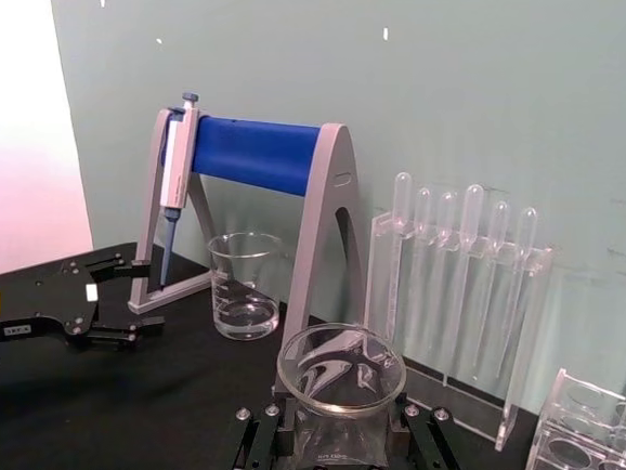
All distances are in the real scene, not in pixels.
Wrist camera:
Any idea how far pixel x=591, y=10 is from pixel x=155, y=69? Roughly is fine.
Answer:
63 cm
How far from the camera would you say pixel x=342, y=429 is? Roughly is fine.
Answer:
14 cm
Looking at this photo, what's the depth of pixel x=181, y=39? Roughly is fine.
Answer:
65 cm
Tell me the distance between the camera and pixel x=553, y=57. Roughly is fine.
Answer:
34 cm
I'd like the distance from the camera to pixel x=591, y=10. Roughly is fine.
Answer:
32 cm
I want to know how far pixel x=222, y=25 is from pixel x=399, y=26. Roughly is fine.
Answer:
28 cm
